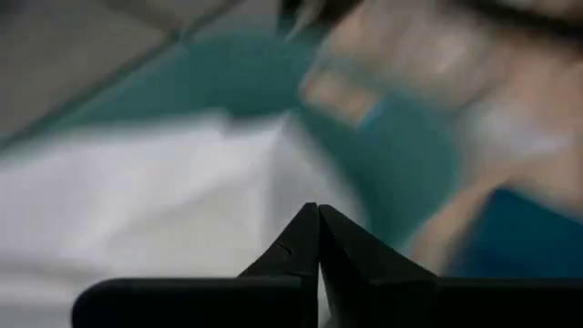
Point (345, 165) appears at a camera distance of 23.1 centimeters.
Point (365, 218) sits 20.7 centimeters from the camera.
The range from the camera to point (298, 184) is 19.2 centimeters.
Depth comparison of point (73, 162) and point (536, 39): the farther is point (536, 39).
